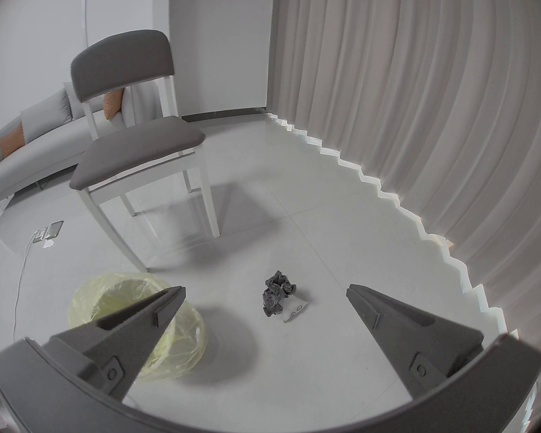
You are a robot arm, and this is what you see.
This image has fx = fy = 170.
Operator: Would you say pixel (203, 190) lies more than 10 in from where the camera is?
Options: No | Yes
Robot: Yes
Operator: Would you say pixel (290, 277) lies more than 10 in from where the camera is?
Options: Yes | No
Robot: Yes
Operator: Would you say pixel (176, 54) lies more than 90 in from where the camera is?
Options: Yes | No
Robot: No
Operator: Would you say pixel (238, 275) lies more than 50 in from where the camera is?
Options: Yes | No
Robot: No
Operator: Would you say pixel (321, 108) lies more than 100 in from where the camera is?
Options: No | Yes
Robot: No
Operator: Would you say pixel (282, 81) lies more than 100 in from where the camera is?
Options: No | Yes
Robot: No
